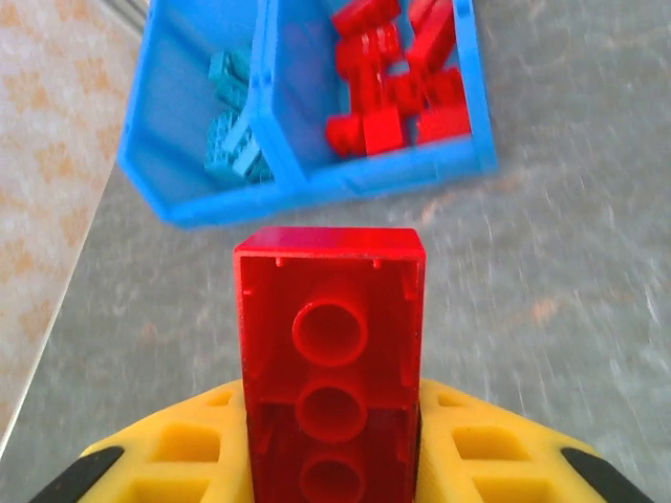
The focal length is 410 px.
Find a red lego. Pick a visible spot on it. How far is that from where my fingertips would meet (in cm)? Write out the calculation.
Where the fingertips would meet: at (341, 402), depth ≈ 9.3 cm
Red lego: at (331, 298), depth ≈ 7.5 cm
Ahead = object depth - fingertip depth = 7.5 - 9.3 = -1.8 cm
Right of the fingertips ≈ -0.2 cm
Down from the fingertips ≈ -2.6 cm
Total distance = √(ahead² + right² + down²) = √((-1.8)² + (-0.2)² + (-2.6)²) = 3.2 cm
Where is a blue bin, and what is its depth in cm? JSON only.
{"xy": [297, 89], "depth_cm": 33.5}
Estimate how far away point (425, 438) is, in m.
0.066
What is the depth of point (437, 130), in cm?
31.6
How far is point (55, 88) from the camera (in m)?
0.555
